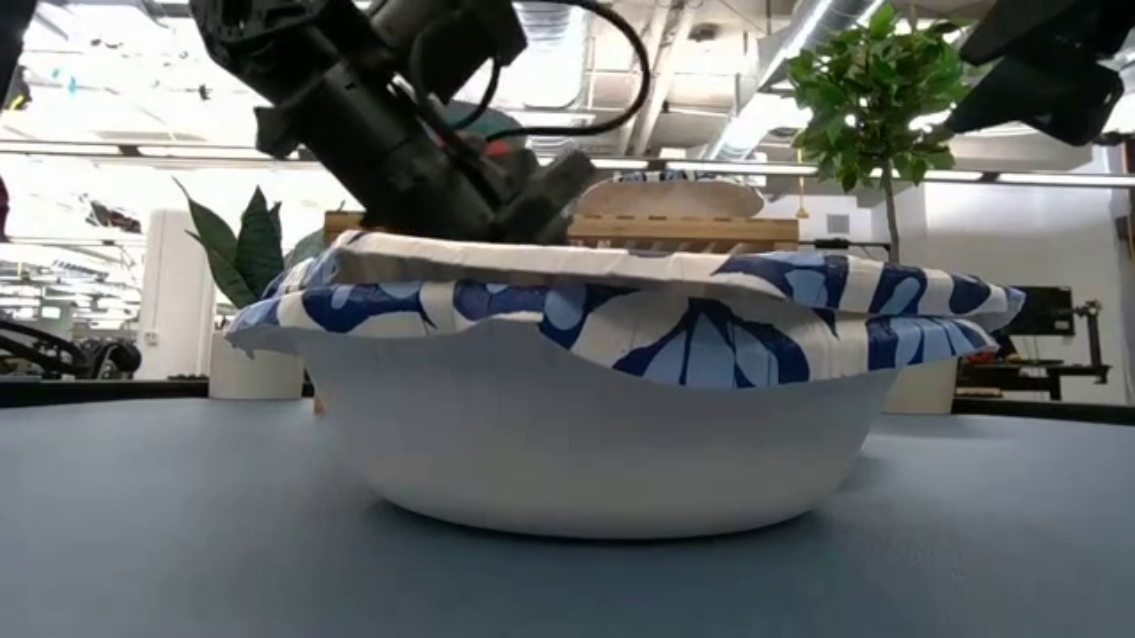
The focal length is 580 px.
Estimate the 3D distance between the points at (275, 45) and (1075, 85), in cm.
40.4
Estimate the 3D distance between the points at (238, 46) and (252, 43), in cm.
1.1
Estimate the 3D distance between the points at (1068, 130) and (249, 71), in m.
0.459
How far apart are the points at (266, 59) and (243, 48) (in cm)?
1.3
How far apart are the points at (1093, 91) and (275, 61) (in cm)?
41.4
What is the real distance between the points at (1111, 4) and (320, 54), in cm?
40.9
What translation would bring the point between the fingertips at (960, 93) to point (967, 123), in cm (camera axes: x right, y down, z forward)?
1.4, 0.9, 1.5
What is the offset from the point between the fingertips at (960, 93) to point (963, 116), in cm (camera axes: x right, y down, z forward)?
1.4, 0.5, 1.8
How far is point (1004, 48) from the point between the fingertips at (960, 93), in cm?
2.6
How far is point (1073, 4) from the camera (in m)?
0.235
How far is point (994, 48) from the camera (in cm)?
24.6
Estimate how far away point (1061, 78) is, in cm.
28.4
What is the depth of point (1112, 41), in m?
0.284
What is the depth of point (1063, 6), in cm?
23.4
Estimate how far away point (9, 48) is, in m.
0.386
